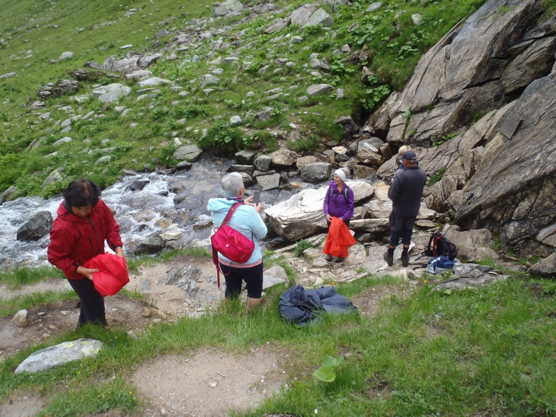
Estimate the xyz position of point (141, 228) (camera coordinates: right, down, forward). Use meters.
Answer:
(-4.88, 0.72, 12.14)

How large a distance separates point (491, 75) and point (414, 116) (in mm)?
2700

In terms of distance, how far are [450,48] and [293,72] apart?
25.5 ft

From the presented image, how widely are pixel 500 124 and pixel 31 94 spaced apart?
29.7 metres

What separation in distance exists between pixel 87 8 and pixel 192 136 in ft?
145

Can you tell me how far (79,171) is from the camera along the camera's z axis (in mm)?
14773

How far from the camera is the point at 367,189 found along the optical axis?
11.6 meters

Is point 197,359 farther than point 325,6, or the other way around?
point 325,6

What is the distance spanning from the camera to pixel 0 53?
39094 mm

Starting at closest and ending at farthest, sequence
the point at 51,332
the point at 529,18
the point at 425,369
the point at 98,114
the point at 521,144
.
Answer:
1. the point at 425,369
2. the point at 51,332
3. the point at 521,144
4. the point at 529,18
5. the point at 98,114

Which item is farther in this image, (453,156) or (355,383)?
(453,156)

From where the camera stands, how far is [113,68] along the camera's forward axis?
92.2 ft

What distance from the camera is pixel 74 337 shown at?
207 inches

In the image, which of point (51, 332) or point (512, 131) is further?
point (512, 131)

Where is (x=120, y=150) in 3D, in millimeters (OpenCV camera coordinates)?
(-7419, -2746, 16000)

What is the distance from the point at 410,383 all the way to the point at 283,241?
7.57 meters

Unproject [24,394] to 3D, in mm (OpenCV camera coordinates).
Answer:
(-3125, 2291, 4172)

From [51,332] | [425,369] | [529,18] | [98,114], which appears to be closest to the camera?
[425,369]

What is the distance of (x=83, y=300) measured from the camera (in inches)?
208

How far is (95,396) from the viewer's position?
4.05 meters

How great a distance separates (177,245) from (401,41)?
13219mm

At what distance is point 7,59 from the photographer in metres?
36.5

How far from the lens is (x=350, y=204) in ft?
27.9
